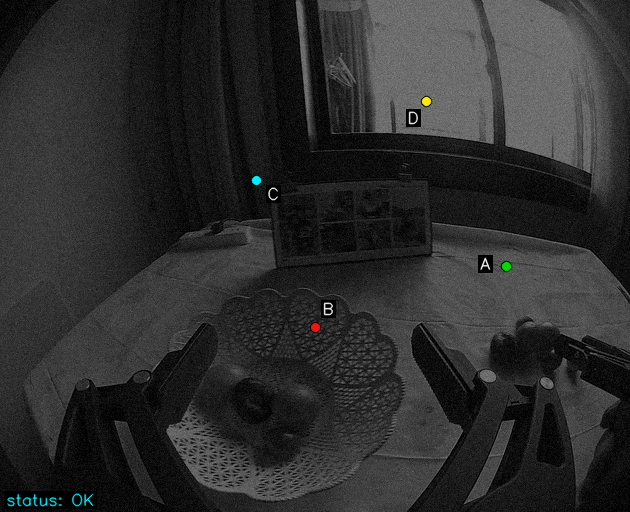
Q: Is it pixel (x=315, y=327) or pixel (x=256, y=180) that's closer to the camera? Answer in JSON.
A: {"estimate": "pixel (x=315, y=327)"}
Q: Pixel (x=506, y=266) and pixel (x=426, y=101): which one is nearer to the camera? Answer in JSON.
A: {"estimate": "pixel (x=506, y=266)"}
